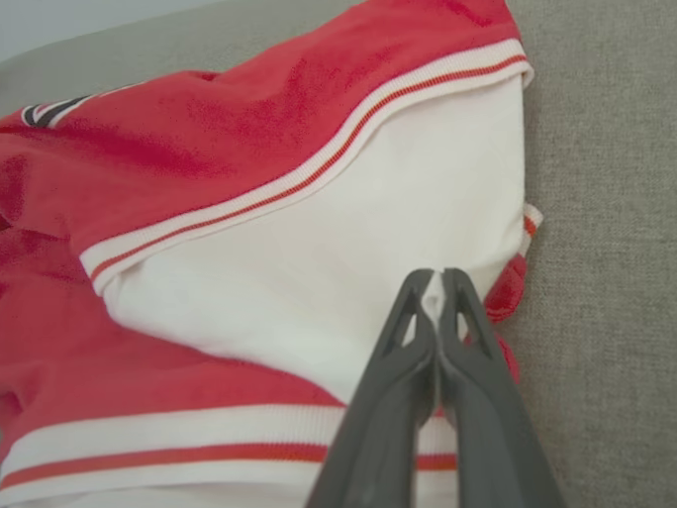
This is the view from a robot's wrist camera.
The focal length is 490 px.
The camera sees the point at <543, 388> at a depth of 11.6 centimeters.
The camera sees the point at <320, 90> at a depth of 16.8 centimeters.
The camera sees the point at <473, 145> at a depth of 13.9 centimeters.
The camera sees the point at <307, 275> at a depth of 13.6 centimeters.
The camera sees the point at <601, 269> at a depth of 12.3 centimeters.
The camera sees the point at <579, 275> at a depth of 12.5 centimeters.
